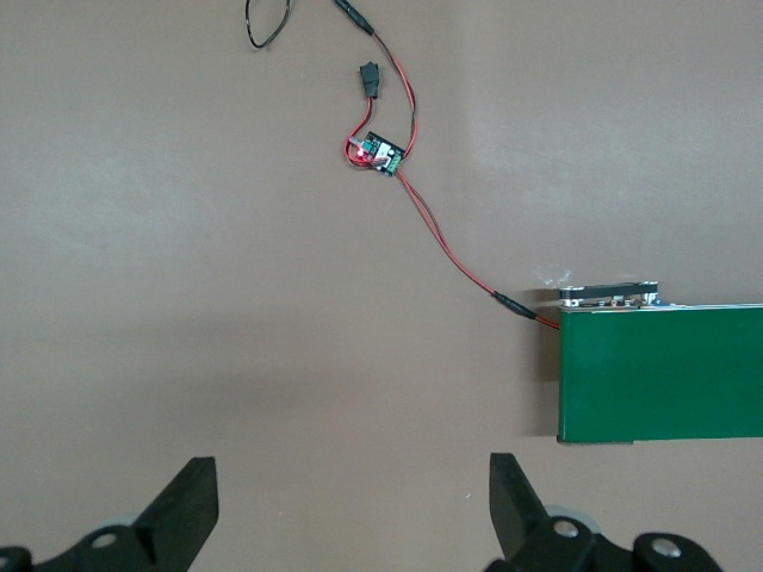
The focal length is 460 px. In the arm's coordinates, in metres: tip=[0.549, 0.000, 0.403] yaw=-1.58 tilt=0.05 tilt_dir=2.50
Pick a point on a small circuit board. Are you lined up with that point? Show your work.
Small circuit board: at (378, 150)
Going straight down, the gripper lands at: (387, 299)
Error right in the picture: about -0.007 m
Error up in the picture: about 0.178 m
Picture right, in the arm's axes = (cos(yaw), sin(yaw)) = (cos(-1.58), sin(-1.58)) = (-0.009, -1.000)
Picture up, in the arm's axes = (-sin(yaw), cos(yaw)) = (1.000, -0.009)
Move = error right * picture right + error up * picture up = -0.007 * (-0.009, -1.000) + 0.178 * (1.000, -0.009) = (0.178, 0.005) m
Target = tip + move = (0.549, 0.000) + (0.178, 0.005) = (0.727, 0.005) m
Length of the move = sqrt(0.178^2 + 0.005^2) = 0.178 m
Lined up (within 0.02 m)? 0.178 >= 0.02, so no
